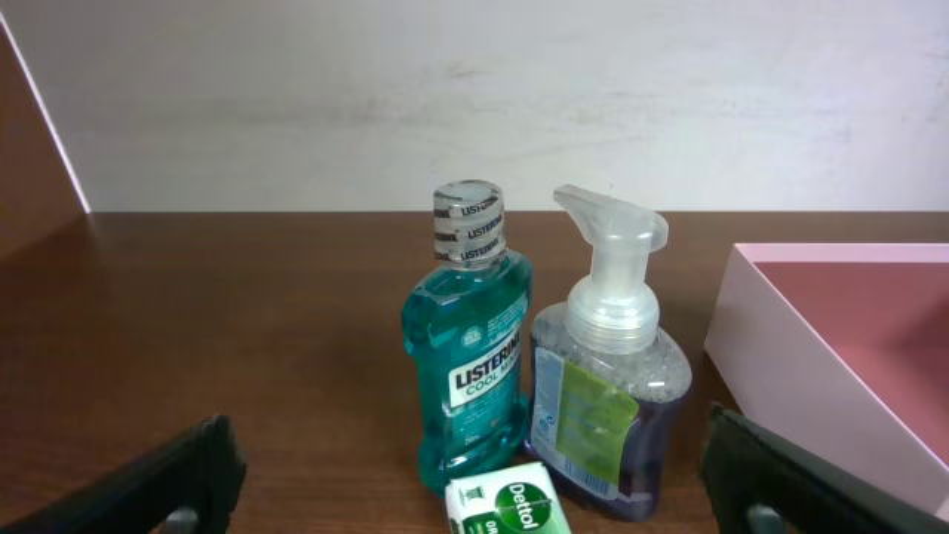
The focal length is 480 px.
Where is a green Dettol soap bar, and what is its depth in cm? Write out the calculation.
Pixel: (501, 502)
Opposite edges: (445, 498), (556, 498)
Apparent span = 556 - 445 = 111 px
Actual span ≈ 5.6 cm
Depth = focal length * actual span / apparent span = 480 * 5.6 / 111 = 24.2 cm
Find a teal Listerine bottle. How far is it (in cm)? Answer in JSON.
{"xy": [469, 301], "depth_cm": 21.4}
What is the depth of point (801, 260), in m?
0.332
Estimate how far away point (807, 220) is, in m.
0.583
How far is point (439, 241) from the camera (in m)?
0.215
